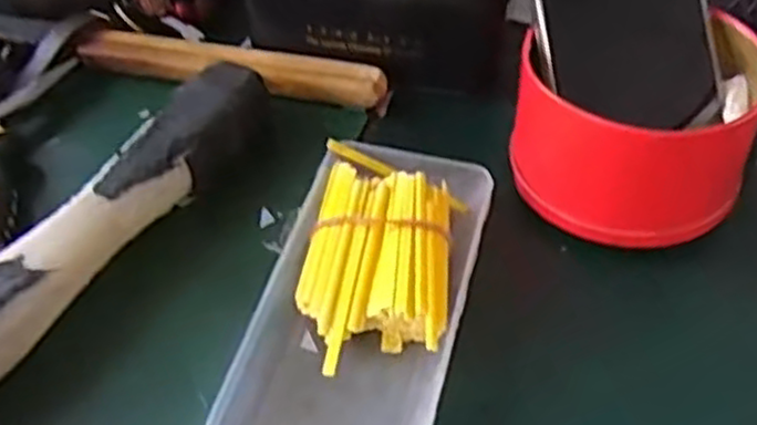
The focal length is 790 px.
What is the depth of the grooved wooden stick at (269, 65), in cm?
41.6
